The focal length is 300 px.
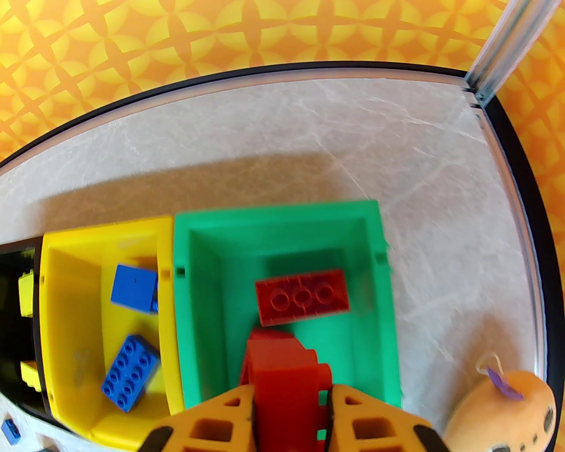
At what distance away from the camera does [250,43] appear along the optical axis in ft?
0.862

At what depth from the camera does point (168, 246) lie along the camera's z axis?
0.531 ft

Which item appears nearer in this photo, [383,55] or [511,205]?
[511,205]

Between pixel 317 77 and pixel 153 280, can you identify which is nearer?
pixel 153 280

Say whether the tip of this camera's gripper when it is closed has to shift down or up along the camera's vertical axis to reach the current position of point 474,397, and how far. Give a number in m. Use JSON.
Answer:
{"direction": "down", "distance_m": 0.065}

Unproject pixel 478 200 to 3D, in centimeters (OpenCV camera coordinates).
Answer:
(19.4, -4.3, 24.9)

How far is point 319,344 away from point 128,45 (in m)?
0.345

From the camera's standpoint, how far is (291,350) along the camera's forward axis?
9.6cm

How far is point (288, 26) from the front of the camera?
0.244m

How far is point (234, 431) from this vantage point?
62 mm

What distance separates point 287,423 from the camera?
0.077m

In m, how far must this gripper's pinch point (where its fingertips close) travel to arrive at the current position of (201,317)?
0.093

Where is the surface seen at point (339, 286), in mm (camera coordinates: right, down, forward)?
(38, 31, 208)

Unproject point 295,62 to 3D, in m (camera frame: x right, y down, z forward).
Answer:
(0.012, -0.211, 0.298)

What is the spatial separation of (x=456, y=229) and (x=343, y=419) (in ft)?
0.764

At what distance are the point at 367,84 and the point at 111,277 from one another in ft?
1.067

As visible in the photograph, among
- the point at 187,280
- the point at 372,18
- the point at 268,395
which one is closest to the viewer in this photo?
the point at 268,395

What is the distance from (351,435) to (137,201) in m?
0.263

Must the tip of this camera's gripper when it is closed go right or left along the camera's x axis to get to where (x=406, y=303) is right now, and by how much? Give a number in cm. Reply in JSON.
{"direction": "right", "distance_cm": 9.7}

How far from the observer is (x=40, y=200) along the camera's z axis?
0.853 feet

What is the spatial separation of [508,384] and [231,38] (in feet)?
1.291

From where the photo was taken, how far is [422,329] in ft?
0.728

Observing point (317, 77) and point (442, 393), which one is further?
point (317, 77)

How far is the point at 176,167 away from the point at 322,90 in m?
0.167

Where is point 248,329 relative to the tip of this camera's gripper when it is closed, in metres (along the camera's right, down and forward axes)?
(-0.030, 0.017, 0.133)

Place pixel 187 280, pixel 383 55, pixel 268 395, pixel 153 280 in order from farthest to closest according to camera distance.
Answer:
pixel 383 55 > pixel 153 280 > pixel 187 280 > pixel 268 395

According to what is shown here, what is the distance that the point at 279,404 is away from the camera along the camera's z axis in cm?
7.7
